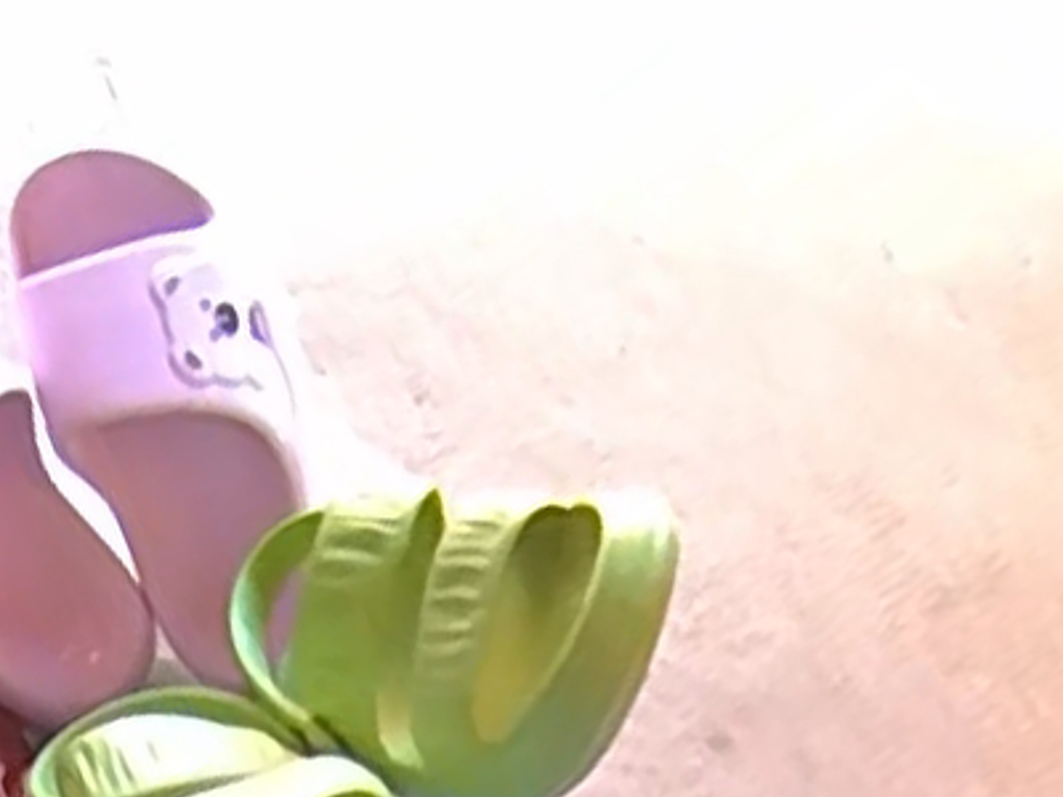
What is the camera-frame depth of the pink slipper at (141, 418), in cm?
73.8
